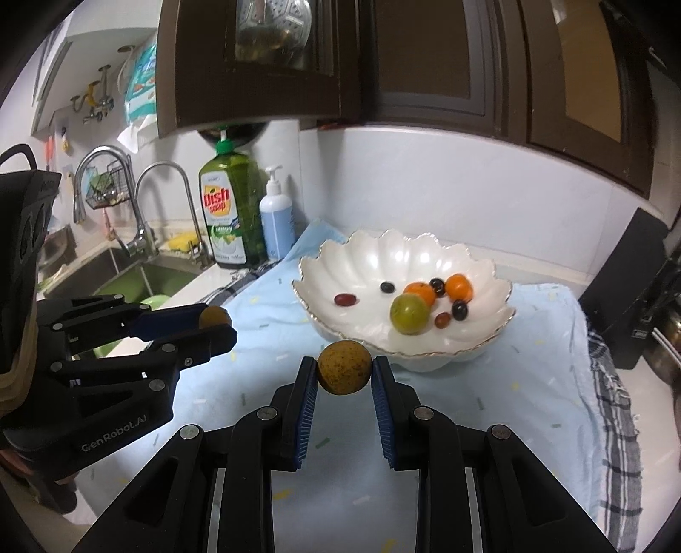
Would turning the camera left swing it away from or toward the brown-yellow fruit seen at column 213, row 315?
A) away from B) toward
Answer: B)
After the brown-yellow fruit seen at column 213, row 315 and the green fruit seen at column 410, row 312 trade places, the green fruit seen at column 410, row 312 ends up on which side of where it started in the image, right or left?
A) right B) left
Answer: B)
